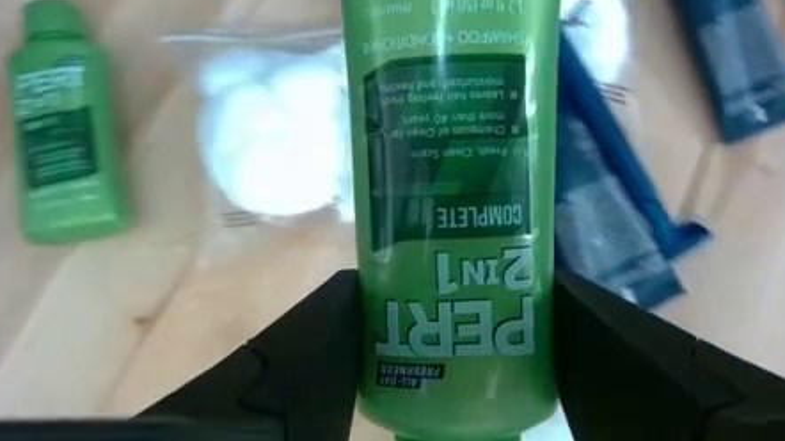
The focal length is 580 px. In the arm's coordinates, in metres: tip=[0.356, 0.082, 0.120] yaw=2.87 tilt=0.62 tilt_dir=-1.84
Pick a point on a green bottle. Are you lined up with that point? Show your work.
Green bottle: at (453, 191)
Going straight down, the gripper lands at: (464, 302)
Offset right in the picture ≈ -0.004 m
Offset up in the picture ≈ 0.013 m
Picture right, in the arm's axes = (cos(yaw), sin(yaw)) = (cos(2.87), sin(2.87)) = (-0.963, 0.268)
Picture up, in the arm's axes = (-sin(yaw), cos(yaw)) = (-0.268, -0.963)
Move = offset right * picture right + offset up * picture up = -0.004 * (-0.963, 0.268) + 0.013 * (-0.268, -0.963) = (0.000, -0.014) m
Target = tip + move = (0.356, 0.082) + (0.000, -0.014) = (0.356, 0.068) m
Length of the move = sqrt(0.000^2 + (-0.014)^2) = 0.014 m
Lined up (within 0.02 m)? 0.014 < 0.02, so yes
